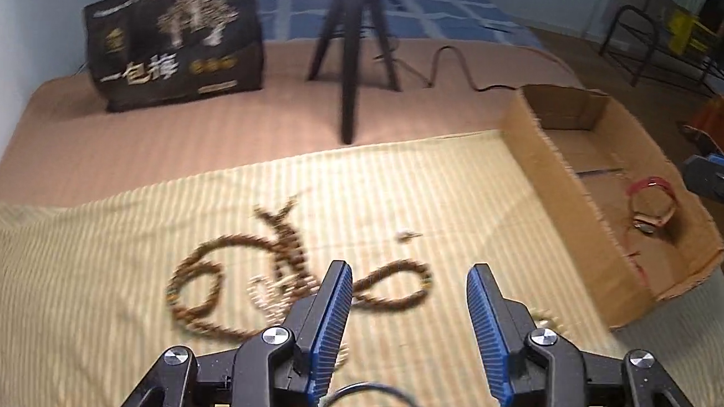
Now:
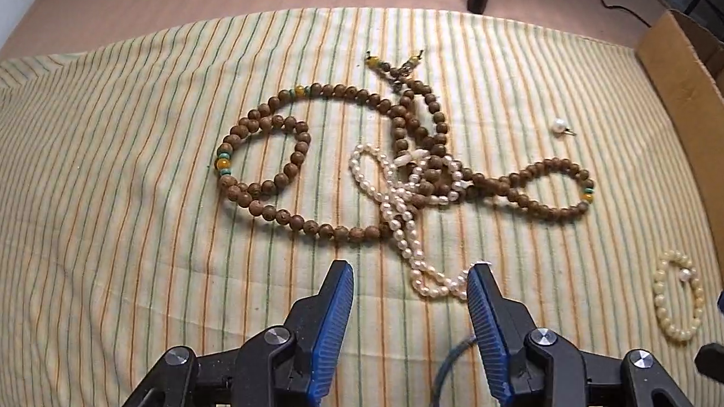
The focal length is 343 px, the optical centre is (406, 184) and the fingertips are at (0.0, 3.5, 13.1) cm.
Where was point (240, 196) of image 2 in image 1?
[186, 316]
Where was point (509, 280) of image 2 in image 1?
[361, 354]
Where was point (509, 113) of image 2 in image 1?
[362, 231]
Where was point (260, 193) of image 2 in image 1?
[198, 313]
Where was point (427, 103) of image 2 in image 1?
[296, 239]
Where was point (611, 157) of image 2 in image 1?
[456, 244]
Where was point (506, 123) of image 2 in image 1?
[358, 241]
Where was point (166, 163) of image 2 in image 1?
[138, 296]
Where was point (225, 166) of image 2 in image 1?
[174, 298]
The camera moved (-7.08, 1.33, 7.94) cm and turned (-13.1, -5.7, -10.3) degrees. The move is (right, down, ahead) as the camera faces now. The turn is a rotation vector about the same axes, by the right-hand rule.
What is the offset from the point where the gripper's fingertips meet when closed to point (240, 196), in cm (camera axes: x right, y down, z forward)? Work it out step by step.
Match in image 1: (186, 316)
Lens distortion: too large to triangulate
Depth by eye ≈ 13.6 cm
Right of the camera ≈ -7.2 cm
Down from the camera ≈ 0.5 cm
From the fingertips = (right, down, depth) − fingertips = (-7.2, 0.5, 13.6) − (0.0, 3.5, 13.1) = (-7.2, -3.0, 0.5) cm
Between the fingers? no
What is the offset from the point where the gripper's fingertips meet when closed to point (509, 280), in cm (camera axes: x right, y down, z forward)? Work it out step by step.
Match in image 1: (361, 354)
Lens distortion: too large to triangulate
Depth by eye ≈ 14.8 cm
Right of the camera ≈ 4.7 cm
Down from the camera ≈ 4.4 cm
From the fingertips = (right, down, depth) − fingertips = (4.7, 4.4, 14.8) − (0.0, 3.5, 13.1) = (4.7, 0.9, 1.7) cm
Between the fingers? maybe
